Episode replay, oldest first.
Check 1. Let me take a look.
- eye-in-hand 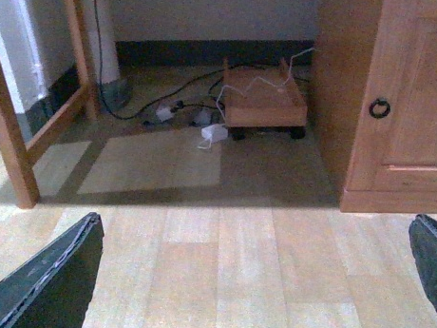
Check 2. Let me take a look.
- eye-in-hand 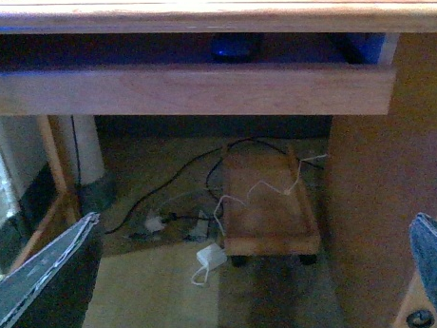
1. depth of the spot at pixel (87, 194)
44.5 inches.
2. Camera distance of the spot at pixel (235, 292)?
37.8 inches.
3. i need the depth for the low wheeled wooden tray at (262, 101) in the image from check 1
48.4 inches.
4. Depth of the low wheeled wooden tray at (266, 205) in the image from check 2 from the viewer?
42.4 inches.
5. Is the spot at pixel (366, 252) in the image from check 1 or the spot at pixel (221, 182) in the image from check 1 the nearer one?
The spot at pixel (366, 252) in the image from check 1.
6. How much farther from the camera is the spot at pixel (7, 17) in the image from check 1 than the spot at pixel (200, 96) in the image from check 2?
23.4 inches.
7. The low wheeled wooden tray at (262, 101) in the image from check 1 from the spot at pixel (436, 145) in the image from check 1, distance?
22.0 inches.
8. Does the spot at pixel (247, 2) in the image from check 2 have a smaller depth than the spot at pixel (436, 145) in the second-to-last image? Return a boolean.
True
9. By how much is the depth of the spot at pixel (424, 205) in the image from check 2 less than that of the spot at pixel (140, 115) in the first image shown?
32.4 inches.
